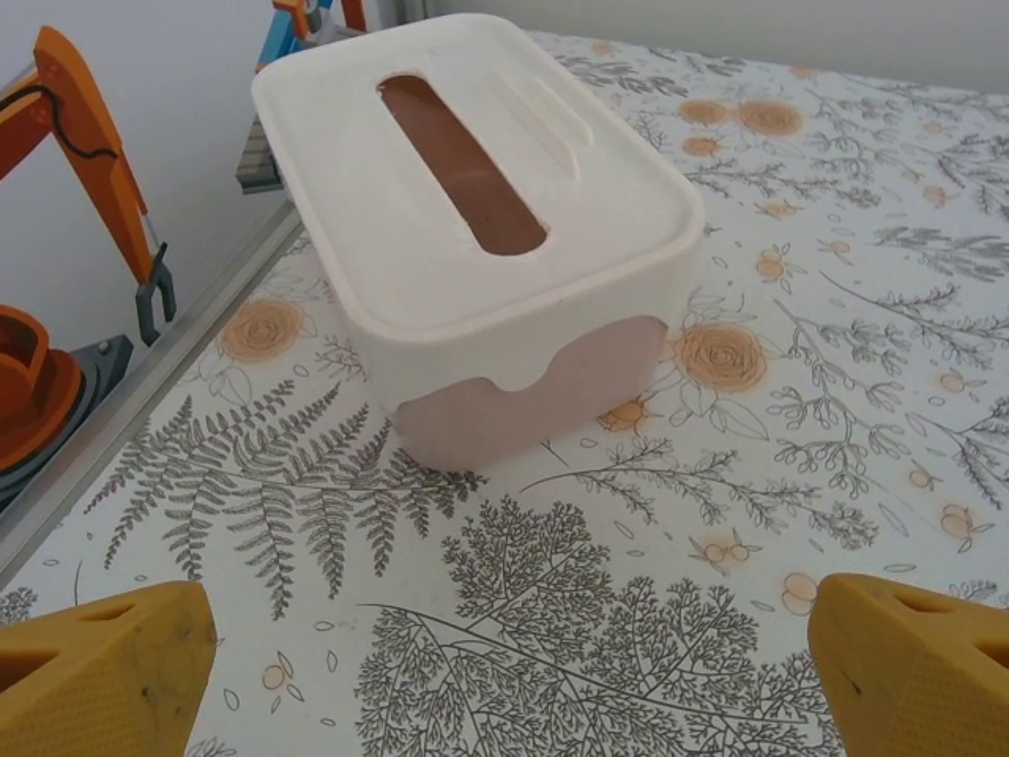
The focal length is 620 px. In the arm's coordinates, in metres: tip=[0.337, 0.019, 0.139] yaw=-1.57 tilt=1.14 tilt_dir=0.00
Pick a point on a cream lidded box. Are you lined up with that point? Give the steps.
Cream lidded box: at (475, 221)
Spot straight below the gripper: (517, 756)
Offset right in the picture ≈ -0.010 m
Offset up in the picture ≈ 0.149 m
Picture right, in the arm's axes = (cos(yaw), sin(yaw)) = (cos(-1.57), sin(-1.57)) = (0.001, -1.000)
Picture up, in the arm's axes = (-sin(yaw), cos(yaw)) = (1.000, 0.001)
Move = offset right * picture right + offset up * picture up = -0.010 * (0.001, -1.000) + 0.149 * (1.000, 0.001) = (0.149, 0.010) m
New position = tip + move = (0.337, 0.019) + (0.149, 0.010) = (0.486, 0.029) m
Length of the move = sqrt(0.149^2 + 0.010^2) = 0.149 m
Lined up (within 0.02 m)? 0.149 >= 0.02, so no
